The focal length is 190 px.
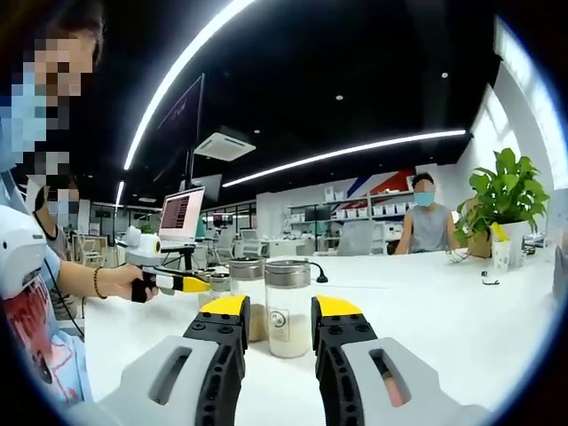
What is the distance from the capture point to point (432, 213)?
1.207 metres

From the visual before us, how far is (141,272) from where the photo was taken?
0.261 m

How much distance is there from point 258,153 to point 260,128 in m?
0.972

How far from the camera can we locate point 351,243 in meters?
1.902

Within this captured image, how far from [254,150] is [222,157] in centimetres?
69.7

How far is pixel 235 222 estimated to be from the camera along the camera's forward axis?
5.325 metres

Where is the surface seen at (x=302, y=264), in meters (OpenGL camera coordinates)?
(0.021, -0.058, -0.199)

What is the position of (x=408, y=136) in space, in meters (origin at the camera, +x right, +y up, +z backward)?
(2.423, 1.463, -2.788)

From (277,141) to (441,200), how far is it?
4372 millimetres

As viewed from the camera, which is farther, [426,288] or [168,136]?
[168,136]

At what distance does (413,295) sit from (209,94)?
2816 millimetres

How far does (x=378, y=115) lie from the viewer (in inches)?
102.76

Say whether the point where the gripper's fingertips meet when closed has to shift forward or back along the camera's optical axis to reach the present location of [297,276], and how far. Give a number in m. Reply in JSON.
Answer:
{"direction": "forward", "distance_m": 0.065}

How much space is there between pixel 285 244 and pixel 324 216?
1123 mm

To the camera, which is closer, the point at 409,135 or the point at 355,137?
the point at 409,135

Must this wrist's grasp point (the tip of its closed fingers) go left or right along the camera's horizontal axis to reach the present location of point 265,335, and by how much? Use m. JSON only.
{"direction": "left", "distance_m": 0.036}

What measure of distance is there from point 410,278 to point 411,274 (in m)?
0.046

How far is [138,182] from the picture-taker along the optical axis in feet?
13.931

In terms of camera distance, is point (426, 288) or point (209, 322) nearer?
point (209, 322)

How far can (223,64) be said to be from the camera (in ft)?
5.178

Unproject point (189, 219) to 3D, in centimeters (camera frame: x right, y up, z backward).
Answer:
(-40.3, -3.2, -74.0)

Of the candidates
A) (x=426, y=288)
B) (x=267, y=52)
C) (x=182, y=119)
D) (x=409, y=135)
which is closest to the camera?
(x=426, y=288)

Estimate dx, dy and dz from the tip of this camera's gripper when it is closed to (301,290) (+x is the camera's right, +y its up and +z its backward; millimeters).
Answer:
(9, -31, -66)

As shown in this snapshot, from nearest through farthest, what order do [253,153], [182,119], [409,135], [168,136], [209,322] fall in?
[209,322] < [182,119] < [168,136] < [409,135] < [253,153]

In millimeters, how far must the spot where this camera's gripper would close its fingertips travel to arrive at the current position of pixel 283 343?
112

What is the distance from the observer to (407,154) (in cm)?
404.2

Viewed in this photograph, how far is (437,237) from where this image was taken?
1165 millimetres
